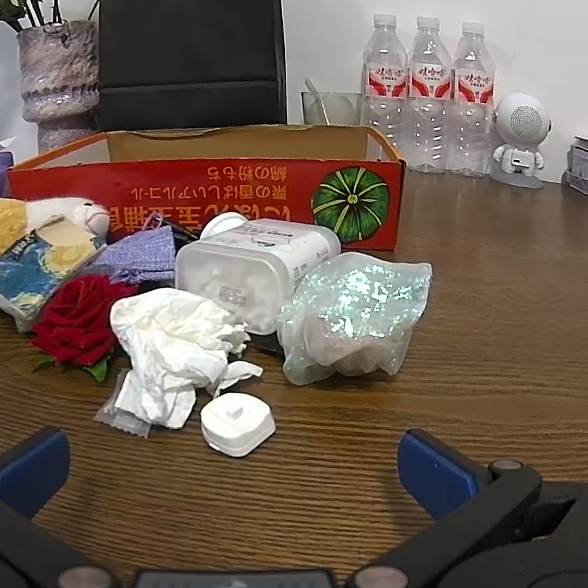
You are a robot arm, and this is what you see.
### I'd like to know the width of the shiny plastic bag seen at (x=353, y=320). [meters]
roughly 0.057 meters

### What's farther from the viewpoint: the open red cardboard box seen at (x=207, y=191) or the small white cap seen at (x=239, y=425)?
the open red cardboard box

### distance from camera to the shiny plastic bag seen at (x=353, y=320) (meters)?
roughly 0.197 meters

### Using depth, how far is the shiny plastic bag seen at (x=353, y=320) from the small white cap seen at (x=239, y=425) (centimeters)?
roughly 6.1 centimeters

